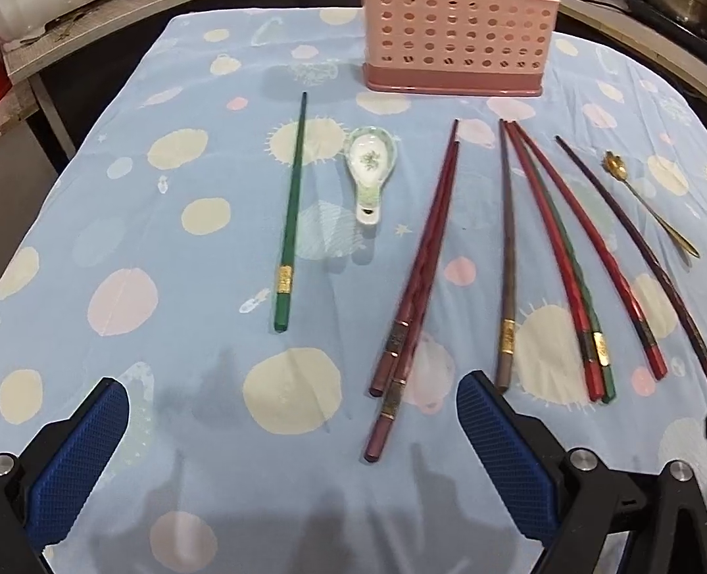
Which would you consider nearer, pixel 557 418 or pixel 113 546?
pixel 113 546

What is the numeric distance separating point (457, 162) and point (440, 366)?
159 mm

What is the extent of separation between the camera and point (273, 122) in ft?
1.024

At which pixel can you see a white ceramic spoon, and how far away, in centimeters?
(369, 174), 27.2 centimeters

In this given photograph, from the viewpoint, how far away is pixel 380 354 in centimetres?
20.3

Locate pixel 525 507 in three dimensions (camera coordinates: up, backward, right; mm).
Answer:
(-49, -75, 40)

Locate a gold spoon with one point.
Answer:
(648,200)

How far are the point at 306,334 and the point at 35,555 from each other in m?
0.172

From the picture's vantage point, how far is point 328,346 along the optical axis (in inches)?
8.04

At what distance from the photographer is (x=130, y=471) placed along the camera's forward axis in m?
0.155

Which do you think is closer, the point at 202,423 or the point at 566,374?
the point at 202,423

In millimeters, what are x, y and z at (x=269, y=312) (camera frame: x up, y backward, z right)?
(-14, -214, -45)

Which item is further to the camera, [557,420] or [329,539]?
[557,420]

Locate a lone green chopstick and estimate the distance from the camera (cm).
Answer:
[291,214], 25.3 cm

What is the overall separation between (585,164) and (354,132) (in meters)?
0.198

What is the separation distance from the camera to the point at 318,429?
17.8 cm

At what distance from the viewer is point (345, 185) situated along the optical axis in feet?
0.890

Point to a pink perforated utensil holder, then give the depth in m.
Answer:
(454, 23), 0.287 m

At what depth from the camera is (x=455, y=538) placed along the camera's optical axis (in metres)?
0.150

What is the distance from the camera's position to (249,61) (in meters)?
0.376

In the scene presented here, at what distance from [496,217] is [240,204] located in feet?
0.563
